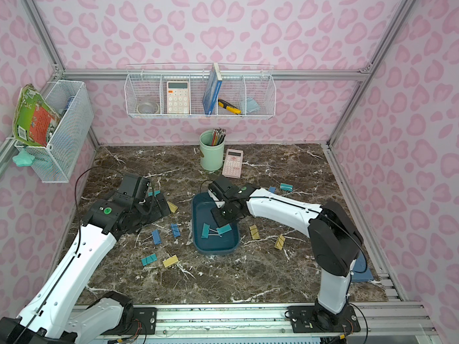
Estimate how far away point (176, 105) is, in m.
0.968
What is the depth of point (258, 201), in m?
0.618
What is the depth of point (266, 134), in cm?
123.6
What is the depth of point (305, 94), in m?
1.066
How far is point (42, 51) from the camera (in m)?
0.873
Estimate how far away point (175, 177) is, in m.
1.107
